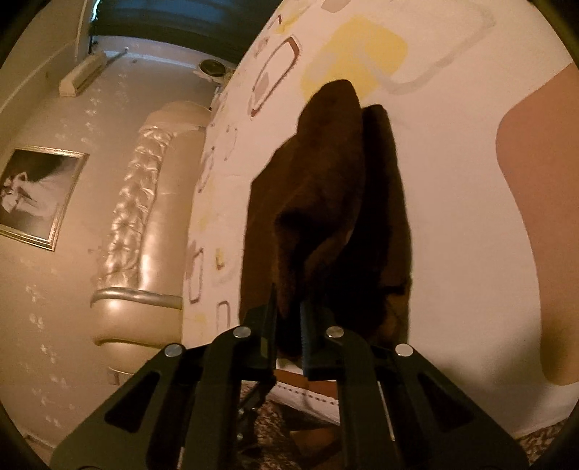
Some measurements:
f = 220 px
Straight-line distance, the cushioned headboard near (145, 224) to point (217, 294): 90.2 centimetres.
From point (217, 329) to the brown cloth near (326, 188) it is 49.5 centimetres.
Along the camera's viewing axis, point (217, 329) is 50.3 centimetres out.
The cushioned headboard near (145, 224) sits 110.9 centimetres from the camera.
Checking the brown cloth near (326, 188) against point (217, 294), the farther from the camera turns out to be point (217, 294).
The distance from the camera to point (156, 170) comes out to 126.2 centimetres.
